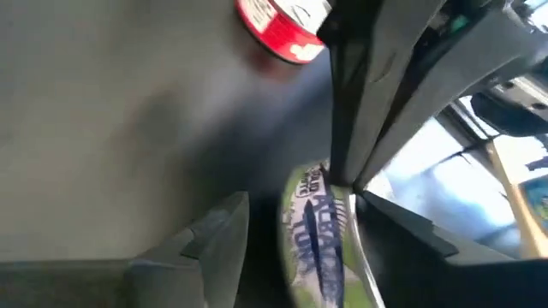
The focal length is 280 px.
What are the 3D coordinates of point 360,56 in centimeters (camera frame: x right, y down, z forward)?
(2.3, -2.9, 8.1)

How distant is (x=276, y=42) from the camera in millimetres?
206

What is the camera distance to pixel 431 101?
0.277 feet

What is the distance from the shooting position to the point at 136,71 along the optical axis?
0.447ft

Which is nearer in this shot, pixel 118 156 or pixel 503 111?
pixel 118 156

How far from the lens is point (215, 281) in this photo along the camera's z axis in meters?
0.067

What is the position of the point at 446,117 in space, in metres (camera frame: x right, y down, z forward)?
(0.261, -0.060, 0.438)

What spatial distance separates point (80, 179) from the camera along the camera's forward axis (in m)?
0.101

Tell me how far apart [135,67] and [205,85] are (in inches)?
1.45

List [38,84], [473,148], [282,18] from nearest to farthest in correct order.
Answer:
1. [38,84]
2. [282,18]
3. [473,148]

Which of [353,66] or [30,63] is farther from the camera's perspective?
[30,63]

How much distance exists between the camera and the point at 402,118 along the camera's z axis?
0.084 m

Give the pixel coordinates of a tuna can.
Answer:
(319, 231)

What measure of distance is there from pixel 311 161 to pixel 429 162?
193 mm

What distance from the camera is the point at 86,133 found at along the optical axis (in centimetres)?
11.0

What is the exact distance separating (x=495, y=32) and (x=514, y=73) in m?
0.032

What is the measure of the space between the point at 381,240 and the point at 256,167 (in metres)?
0.086

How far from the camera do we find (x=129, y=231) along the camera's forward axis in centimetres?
10.4
